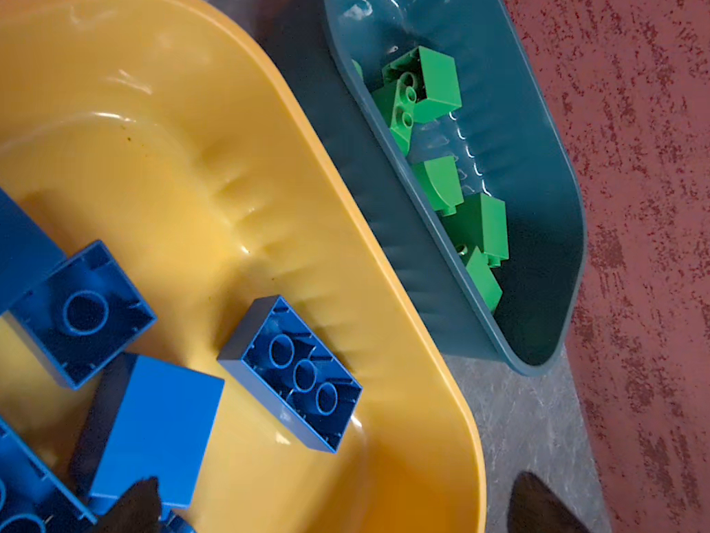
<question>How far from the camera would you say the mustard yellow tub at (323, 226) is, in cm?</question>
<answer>18.4 cm</answer>
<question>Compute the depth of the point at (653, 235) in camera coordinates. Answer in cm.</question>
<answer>44.5 cm</answer>
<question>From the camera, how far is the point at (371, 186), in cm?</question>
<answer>22.0 cm</answer>
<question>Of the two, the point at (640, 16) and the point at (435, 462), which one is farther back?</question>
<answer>the point at (640, 16)</answer>
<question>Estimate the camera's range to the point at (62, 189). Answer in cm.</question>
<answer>16.1 cm</answer>
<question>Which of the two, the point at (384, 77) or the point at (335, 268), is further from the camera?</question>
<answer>the point at (384, 77)</answer>
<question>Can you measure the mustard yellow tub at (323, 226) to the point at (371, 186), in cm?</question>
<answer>4.6 cm</answer>
